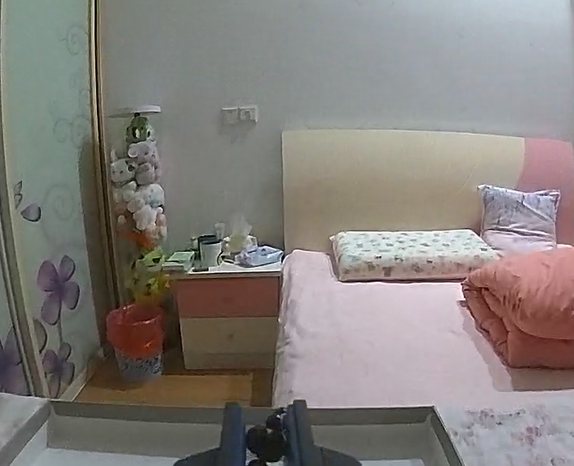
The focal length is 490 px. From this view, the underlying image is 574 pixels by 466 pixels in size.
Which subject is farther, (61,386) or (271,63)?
(271,63)

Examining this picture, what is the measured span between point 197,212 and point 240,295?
0.53 meters

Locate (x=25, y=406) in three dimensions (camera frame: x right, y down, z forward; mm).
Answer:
(-261, 166, 408)

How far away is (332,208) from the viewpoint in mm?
2199

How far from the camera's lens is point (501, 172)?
7.042 feet

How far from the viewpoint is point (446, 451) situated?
304mm

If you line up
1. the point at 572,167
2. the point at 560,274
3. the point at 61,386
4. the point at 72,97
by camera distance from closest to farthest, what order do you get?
the point at 560,274
the point at 61,386
the point at 72,97
the point at 572,167

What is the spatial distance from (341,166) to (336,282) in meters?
0.63

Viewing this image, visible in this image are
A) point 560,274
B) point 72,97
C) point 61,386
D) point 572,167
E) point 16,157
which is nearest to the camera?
point 560,274

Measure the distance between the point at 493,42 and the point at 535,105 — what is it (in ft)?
1.25

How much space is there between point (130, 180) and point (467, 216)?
5.083 feet

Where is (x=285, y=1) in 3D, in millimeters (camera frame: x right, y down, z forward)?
(2, -1117, 2135)

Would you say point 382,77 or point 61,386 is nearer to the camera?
point 61,386

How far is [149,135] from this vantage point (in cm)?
209.8

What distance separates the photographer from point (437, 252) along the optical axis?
1.84 meters

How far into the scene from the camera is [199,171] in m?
2.27

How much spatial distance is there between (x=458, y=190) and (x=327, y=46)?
90.2 centimetres

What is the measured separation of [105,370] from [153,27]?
1662 millimetres

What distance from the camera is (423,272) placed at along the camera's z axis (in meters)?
1.78

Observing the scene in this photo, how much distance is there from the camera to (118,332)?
193.4 centimetres

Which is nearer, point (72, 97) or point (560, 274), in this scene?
point (560, 274)

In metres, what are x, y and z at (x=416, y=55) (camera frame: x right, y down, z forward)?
(0.620, -0.862, 2.159)

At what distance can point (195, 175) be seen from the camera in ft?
7.44
